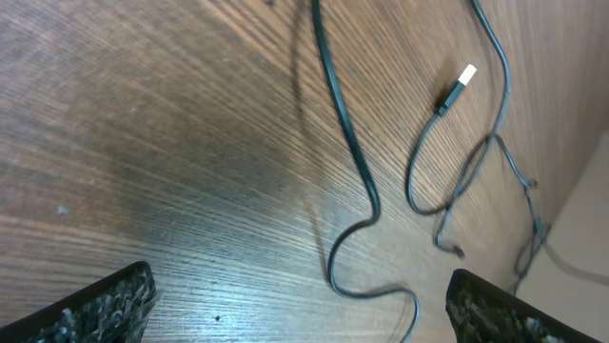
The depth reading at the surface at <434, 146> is 22 centimeters.
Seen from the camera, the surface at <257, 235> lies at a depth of 14 centimeters.
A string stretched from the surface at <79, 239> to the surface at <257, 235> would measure 7 centimeters.
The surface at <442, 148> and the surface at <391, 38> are 11 centimeters apart.
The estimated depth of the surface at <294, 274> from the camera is 17 centimeters.
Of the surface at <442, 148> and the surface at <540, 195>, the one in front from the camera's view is the surface at <442, 148>.
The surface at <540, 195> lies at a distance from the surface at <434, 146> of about 40 centimeters.
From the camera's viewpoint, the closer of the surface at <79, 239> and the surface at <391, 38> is the surface at <79, 239>.
